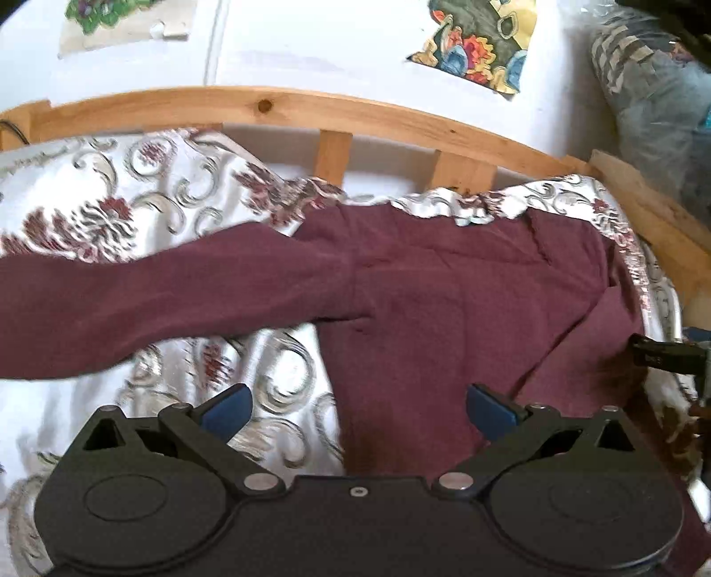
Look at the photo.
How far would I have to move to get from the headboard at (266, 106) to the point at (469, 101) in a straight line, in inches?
roughly 14.0 in
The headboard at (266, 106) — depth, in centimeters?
roughly 38.2 cm
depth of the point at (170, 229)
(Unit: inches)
roughly 12.1 in
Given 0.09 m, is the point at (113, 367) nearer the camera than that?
no
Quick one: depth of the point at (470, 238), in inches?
roughly 15.8 in
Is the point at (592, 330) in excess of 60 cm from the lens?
no
